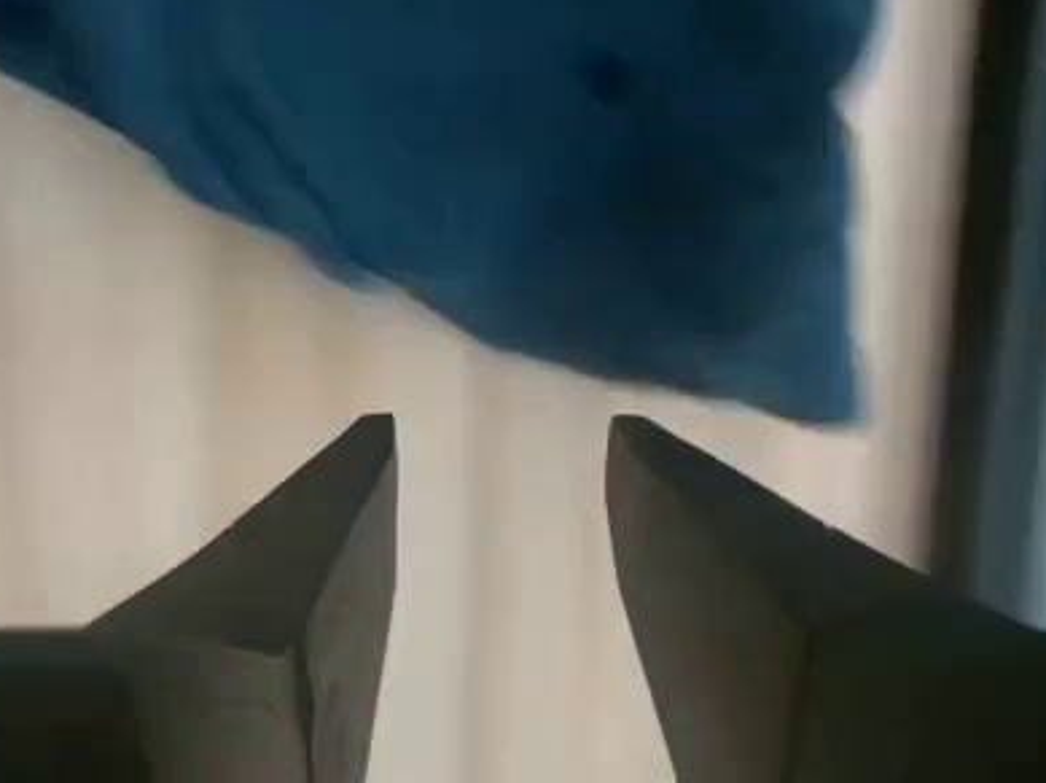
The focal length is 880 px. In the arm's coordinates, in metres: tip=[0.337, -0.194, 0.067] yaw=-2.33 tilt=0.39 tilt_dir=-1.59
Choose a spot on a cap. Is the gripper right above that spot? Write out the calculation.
Cap: at (463, 71)
Spot straight below the gripper: (373, 355)
Error right in the image ≈ 0.013 m
Error up in the image ≈ 0.056 m
Image right, in the arm's axes = (cos(yaw), sin(yaw)) = (cos(-2.33), sin(-2.33)) = (-0.688, -0.725)
Image up, in the arm's axes = (-sin(yaw), cos(yaw)) = (0.725, -0.688)
Move = error right × image right + error up × image up = 0.013 × (-0.688, -0.725) + 0.056 × (0.725, -0.688) = (0.032, -0.048) m
New position = tip + move = (0.337, -0.194) + (0.032, -0.048) = (0.369, -0.242) m
Length of the move = √(0.032² + (-0.048)²) = 0.058 m
Lined up (within 0.02 m)? 0.058 ≥ 0.02, so no
